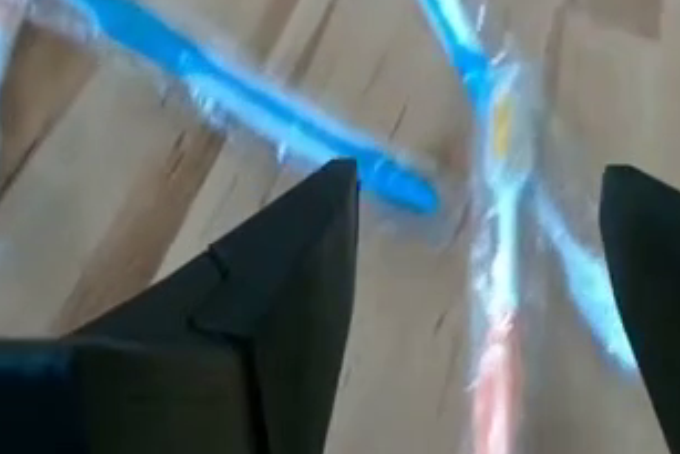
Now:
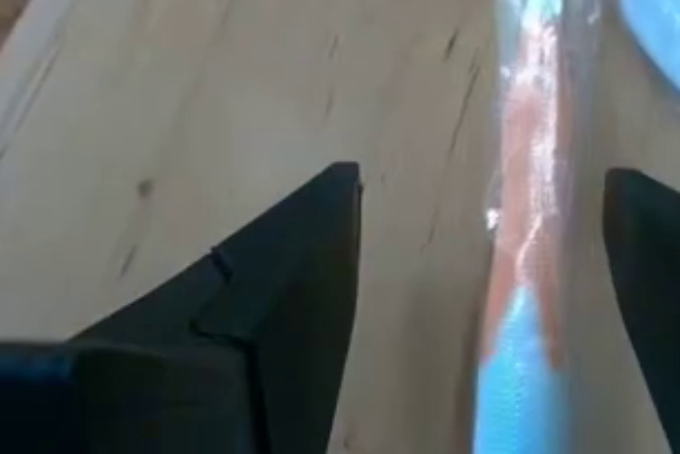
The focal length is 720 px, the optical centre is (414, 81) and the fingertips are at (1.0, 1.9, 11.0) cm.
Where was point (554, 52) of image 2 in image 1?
[513, 335]
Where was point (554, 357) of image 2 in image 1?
out of view
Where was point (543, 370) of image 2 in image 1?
out of view
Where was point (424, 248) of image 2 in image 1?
out of view
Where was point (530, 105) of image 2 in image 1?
[492, 378]
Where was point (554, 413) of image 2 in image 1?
out of view
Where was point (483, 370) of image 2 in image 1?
out of view
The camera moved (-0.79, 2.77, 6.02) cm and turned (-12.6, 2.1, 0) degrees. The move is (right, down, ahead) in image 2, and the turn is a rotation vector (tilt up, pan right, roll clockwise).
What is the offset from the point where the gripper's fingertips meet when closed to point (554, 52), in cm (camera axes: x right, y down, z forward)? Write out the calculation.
In image 1: (513, 335)
Lens distortion: small
Corrected for the turn = (513, 335) rotated by (12.6, -2.1, 0) degrees = (482, 167)
Parallax in y = 167 - 52 = 115 px
Pixels from centre = 167 - 81 = 86 px
Depth = (focal length · move down - pixels from centre · move ahead) / parallax = (720 · 2.77 - 86 · 6.02) / 115 = (1994.4 - 517.72) / 115 = 1476.68 / 115 = 12.8 cm
Right of the camera = (x - centre x) · depth / focal length = (554 - 414) · 12.8 / 720 = 2.5 cm
Down from the camera = (y - centre y) · depth / focal length = (52 - 81) · 12.8 / 720 = -0.5 cm
From the fingertips = (right, down, depth) - fingertips = (2.5, -0.5, 12.8) - (1.0, 1.9, 11.0) = (1.5, -2.4, 1.8) cm
Between the fingers? no
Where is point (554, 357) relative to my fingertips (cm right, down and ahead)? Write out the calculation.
In image 1: out of view, so can't triangulate
Depth by eye ≈ 11.3 cm
Right of the camera = (x - centre x) · depth / focal length = (554 - 414) · 11.3 / 720 = 2.2 cm
Down from the camera = (y - centre y) · depth / focal length = (357 - 81) · 11.3 / 720 = 4.3 cm
From the fingertips = (right, down, depth) - fingertips = (2.2, 4.3, 11.3) - (1.0, 1.9, 11.0) = (1.2, 2.4, 0.3) cm
Between the fingers? no
